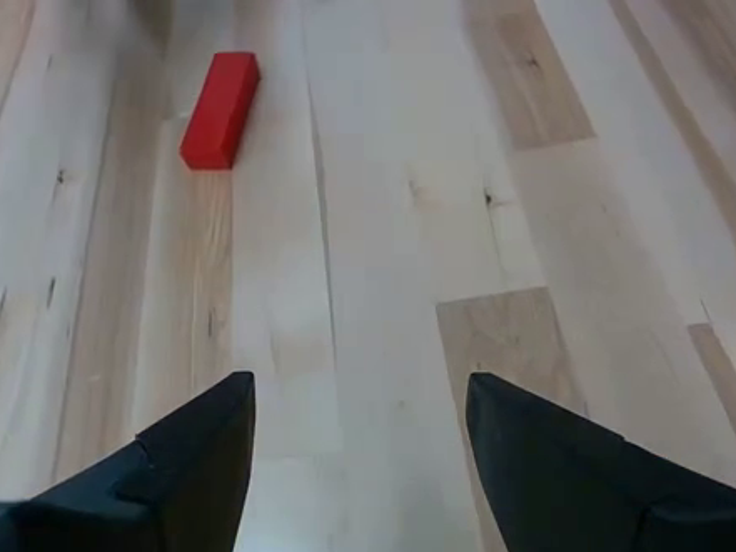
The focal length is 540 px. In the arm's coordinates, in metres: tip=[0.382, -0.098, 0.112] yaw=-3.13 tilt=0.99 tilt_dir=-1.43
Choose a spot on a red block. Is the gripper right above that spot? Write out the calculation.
Red block: pixel (221, 109)
Going straight down, the gripper lands at: (400, 520)
Offset right in the picture ~ -0.073 m
Offset up in the picture ~ 0.202 m
Picture right, in the arm's axes = (cos(yaw), sin(yaw)) = (cos(-3.13), sin(-3.13)) = (-1.000, -0.012)
Picture up, in the arm's axes = (-sin(yaw), cos(yaw)) = (0.012, -1.000)
Move = offset right * picture right + offset up * picture up = -0.073 * (-1.000, -0.012) + 0.202 * (0.012, -1.000) = (0.075, -0.201) m
Target = tip + move = (0.382, -0.098) + (0.075, -0.201) = (0.457, -0.299) m
Length of the move = sqrt(0.075**2 + (-0.201)**2) = 0.215 m
Lined up (within 0.02 m)? 0.215 >= 0.02, so no
